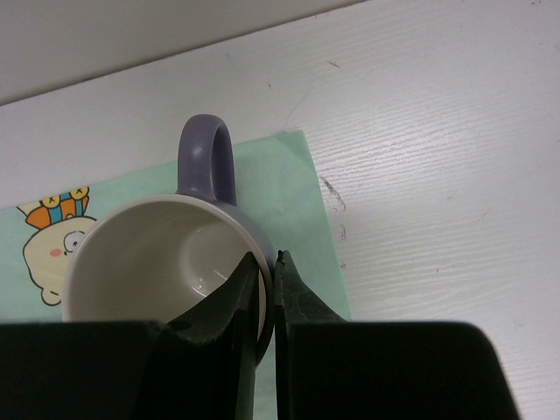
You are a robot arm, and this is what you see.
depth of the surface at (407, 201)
Approx. 230 millimetres

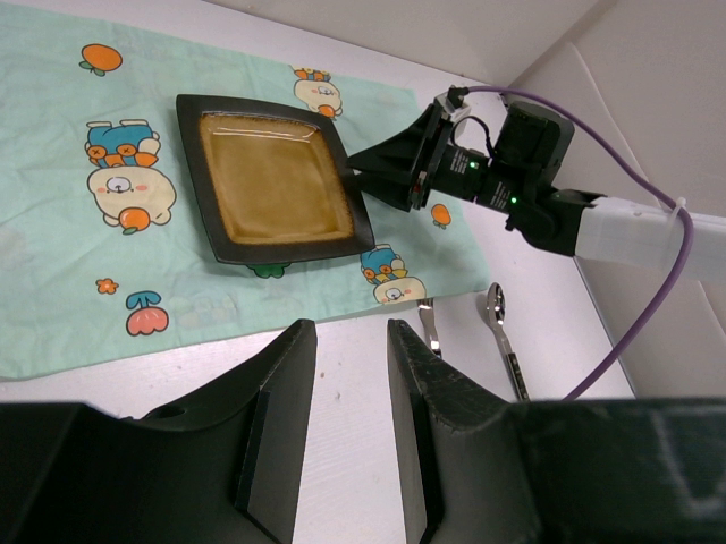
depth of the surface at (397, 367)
Approx. 113 millimetres

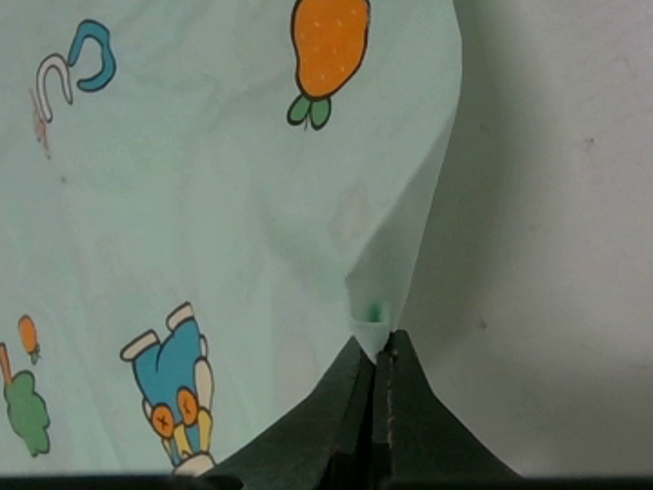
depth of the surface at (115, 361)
Approx. 313 millimetres

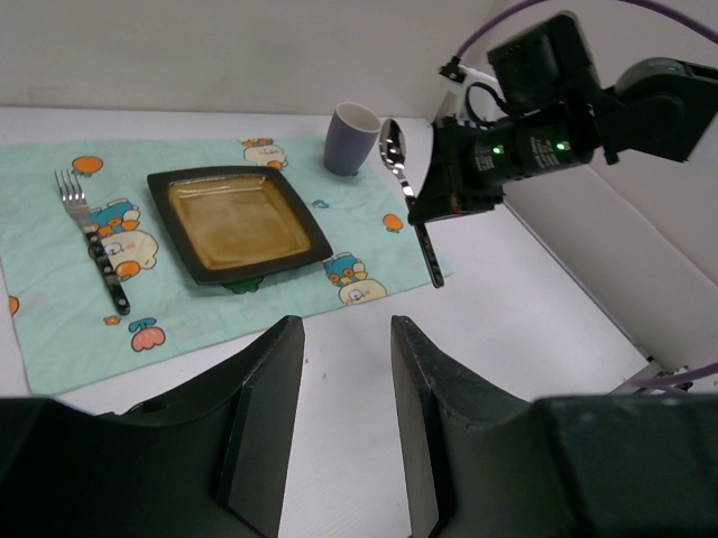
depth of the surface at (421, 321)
Approx. 611 millimetres

